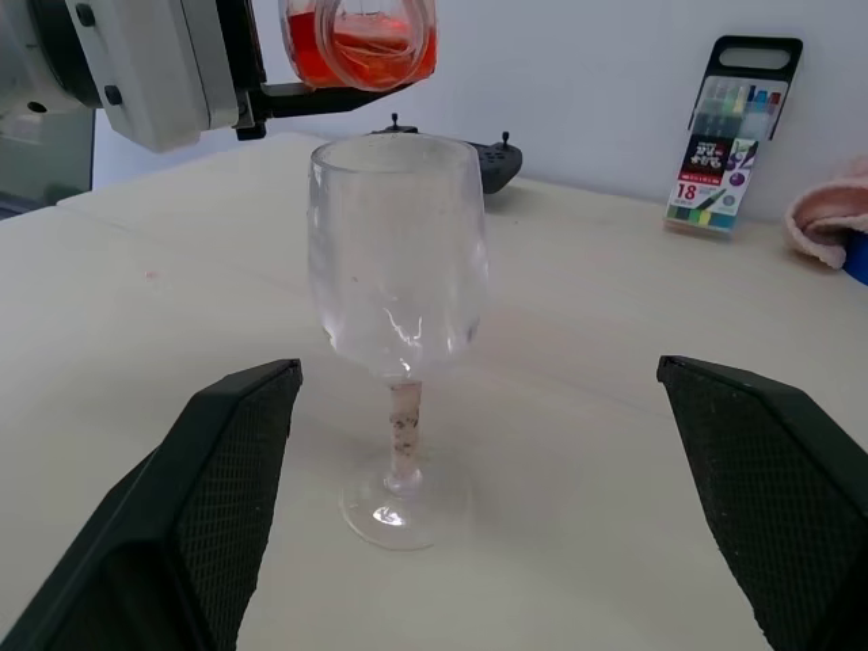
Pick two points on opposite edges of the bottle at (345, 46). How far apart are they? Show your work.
Physical size ≈ 5.4 cm
Endpoints: (285, 46), (436, 46)
Size in pixels = 436 - 285 = 151 px
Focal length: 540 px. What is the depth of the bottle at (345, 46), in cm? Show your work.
Distance from the camera = focal length · physical size / size in pixels = 540 · 5.4 / 151 = 19.3 cm
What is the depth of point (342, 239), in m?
0.175
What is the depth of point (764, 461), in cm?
7.2
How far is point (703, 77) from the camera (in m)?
0.546
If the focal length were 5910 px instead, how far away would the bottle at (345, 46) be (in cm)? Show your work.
Distance from the camera = focal length · physical size / size in pixels = 5910 · 5.4 / 151 = 211.4 cm
